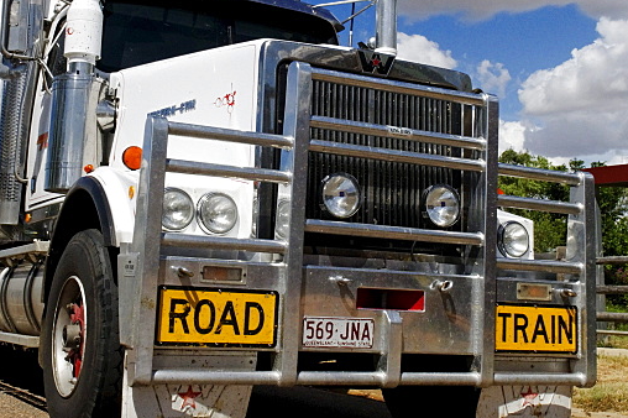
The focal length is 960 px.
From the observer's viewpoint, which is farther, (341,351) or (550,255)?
(550,255)

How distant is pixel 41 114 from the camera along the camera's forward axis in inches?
284

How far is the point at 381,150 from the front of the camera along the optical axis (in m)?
4.95

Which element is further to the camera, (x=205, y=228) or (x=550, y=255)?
(x=550, y=255)

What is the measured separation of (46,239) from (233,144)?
2253mm

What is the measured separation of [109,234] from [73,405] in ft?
3.10

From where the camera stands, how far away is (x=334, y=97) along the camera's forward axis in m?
4.98

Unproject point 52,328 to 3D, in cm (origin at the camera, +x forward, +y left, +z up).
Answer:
(560, 152, -69)

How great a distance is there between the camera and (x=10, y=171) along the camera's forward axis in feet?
24.8

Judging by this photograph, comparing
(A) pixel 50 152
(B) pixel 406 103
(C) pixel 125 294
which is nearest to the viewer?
(C) pixel 125 294

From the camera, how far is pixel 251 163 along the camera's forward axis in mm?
5146

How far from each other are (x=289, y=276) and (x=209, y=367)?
1.84ft

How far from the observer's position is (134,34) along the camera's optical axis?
255 inches

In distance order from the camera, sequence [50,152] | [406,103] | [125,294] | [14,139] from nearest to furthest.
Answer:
[125,294] < [406,103] < [50,152] < [14,139]

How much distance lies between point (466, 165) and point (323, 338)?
1272 millimetres

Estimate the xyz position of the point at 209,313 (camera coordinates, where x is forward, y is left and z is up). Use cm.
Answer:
(444, 48, -48)

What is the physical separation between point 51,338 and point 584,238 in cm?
312

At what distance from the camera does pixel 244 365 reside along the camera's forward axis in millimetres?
4541

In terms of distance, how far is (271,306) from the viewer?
14.9ft

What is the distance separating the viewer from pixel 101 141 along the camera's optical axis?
618 cm

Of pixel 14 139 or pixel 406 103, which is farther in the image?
pixel 14 139

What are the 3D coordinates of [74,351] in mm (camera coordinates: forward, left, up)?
(5381, 1334, -794)

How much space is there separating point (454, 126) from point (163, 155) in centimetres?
177
